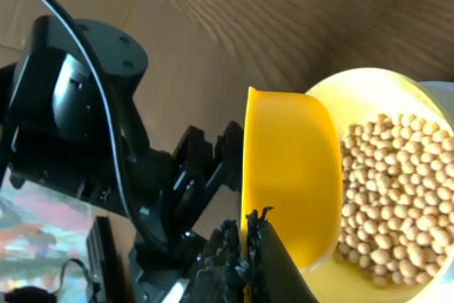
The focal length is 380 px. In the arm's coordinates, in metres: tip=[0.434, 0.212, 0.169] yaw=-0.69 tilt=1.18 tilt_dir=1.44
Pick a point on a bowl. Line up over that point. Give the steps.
Bowl: pixel (360, 94)
Spot straight below the gripper: (424, 277)
Error right in the image ≈ -0.020 m
Error up in the image ≈ 0.095 m
Image right, in the arm's axes = (cos(yaw), sin(yaw)) = (cos(-0.69), sin(-0.69)) = (0.771, -0.637)
Image up, in the arm's axes = (-sin(yaw), cos(yaw)) = (0.637, 0.771)
Move = error right × image right + error up × image up = -0.020 × (0.771, -0.637) + 0.095 × (0.637, 0.771) = (0.045, 0.086) m
New position = tip + move = (0.434, 0.212) + (0.045, 0.086) = (0.479, 0.298) m
Distance to move = √(0.045² + 0.086²) = 0.097 m
Lined up to begin with (within 0.02 m)? 0.097 ≥ 0.02, so no
